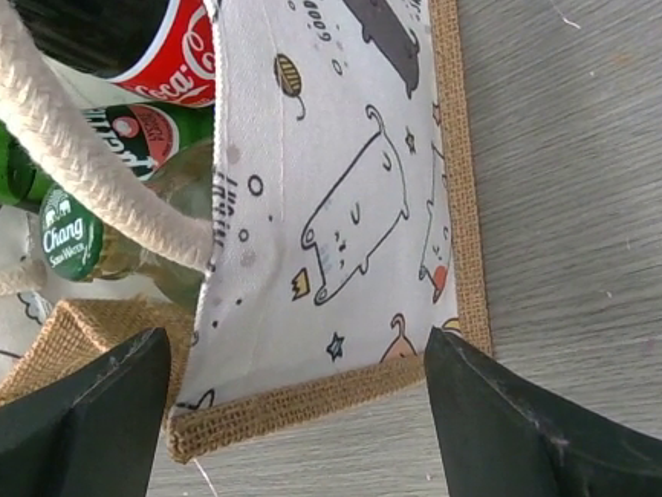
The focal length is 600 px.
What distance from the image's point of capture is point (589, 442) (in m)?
0.078

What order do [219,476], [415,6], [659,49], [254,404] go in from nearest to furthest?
1. [254,404]
2. [659,49]
3. [415,6]
4. [219,476]

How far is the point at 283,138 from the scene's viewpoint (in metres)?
0.158

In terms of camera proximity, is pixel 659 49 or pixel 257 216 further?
pixel 659 49

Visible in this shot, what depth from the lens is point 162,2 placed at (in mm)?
160

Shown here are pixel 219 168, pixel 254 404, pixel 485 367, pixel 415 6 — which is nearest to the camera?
pixel 485 367

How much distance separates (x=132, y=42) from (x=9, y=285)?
0.377 feet

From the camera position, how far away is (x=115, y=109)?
22.1 centimetres

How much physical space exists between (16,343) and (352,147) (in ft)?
0.483

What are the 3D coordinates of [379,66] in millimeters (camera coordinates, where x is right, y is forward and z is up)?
(17, 215, 64)

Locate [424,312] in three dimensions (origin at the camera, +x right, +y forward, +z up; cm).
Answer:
(3.6, 23.7, -2.5)

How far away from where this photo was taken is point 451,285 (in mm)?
258

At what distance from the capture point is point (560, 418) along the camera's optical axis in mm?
90

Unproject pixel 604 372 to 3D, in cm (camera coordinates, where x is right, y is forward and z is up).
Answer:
(10.5, 23.2, -4.8)

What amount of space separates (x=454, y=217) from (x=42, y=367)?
0.174 meters

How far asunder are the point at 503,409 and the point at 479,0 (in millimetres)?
216

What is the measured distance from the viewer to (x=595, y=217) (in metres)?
0.235

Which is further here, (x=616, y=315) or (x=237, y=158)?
(x=616, y=315)

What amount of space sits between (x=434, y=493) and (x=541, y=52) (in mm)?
197

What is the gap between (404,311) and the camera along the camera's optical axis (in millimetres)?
222

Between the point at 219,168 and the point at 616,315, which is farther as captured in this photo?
the point at 616,315

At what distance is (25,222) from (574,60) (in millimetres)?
228

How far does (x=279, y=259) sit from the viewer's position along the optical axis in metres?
0.157
